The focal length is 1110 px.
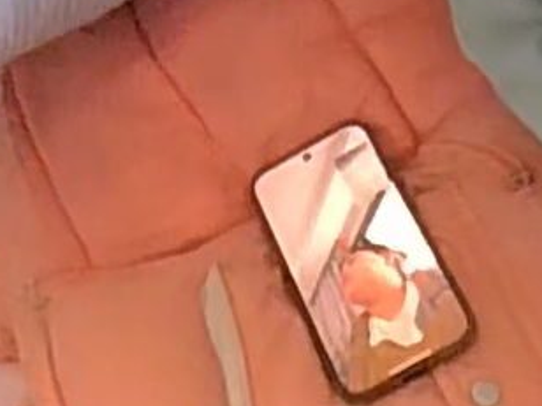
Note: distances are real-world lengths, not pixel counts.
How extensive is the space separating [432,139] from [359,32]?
7.7cm

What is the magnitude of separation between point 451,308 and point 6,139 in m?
0.291

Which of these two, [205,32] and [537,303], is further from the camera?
[205,32]

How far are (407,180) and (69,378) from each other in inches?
7.61

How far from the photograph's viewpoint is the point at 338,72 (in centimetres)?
59.9

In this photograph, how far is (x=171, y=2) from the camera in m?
0.637

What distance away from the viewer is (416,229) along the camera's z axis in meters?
0.545

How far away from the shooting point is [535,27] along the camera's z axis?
1.606ft

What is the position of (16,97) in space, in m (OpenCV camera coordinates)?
(-0.146, -0.061, 0.662)

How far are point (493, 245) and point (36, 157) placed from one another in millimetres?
264

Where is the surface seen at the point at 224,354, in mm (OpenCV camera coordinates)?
(-22, 72, 528)

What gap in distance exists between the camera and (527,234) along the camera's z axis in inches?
20.75

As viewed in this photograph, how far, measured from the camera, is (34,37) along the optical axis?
0.575m

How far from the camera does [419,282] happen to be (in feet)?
1.729

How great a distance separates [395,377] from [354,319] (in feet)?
0.124

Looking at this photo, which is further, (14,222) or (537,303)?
(14,222)

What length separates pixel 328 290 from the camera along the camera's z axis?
547mm

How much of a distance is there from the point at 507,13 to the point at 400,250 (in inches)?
4.92

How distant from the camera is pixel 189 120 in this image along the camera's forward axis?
0.613 metres

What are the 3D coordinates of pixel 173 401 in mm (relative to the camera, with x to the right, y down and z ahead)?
(-46, 94, 528)
